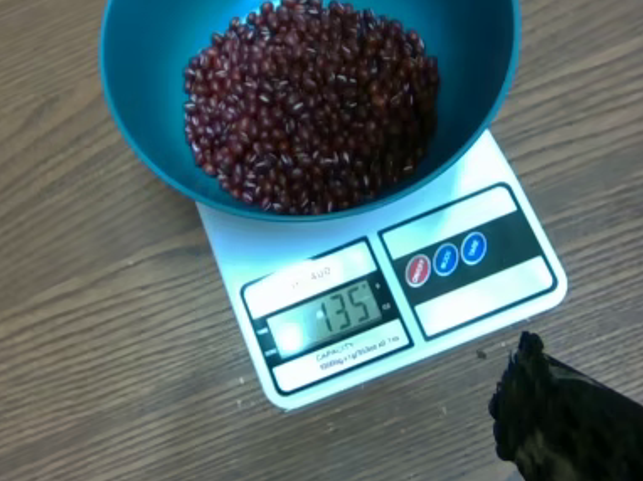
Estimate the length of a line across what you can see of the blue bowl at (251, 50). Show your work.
True size ≈ 16.5 cm
Opposite edges: (100, 50), (517, 50)
Apparent size = 517 - 100 = 417 px
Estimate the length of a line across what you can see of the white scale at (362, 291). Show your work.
True size ≈ 15.3 cm
Opposite edges: (233, 312), (529, 204)
Apparent size = sqrt((529 - 233)^2 + (312 - 204)^2) = 315 px
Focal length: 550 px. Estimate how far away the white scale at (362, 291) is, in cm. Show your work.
Distance = focal length * true size / apparent size = 550 * 15.3 / 315 = 26.7 cm
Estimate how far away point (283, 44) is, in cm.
27.7
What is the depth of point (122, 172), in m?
0.324
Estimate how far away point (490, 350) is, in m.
0.263
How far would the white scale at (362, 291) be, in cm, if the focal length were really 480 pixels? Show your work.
Distance = focal length * true size / apparent size = 480 * 15.3 / 315 = 23.3 cm
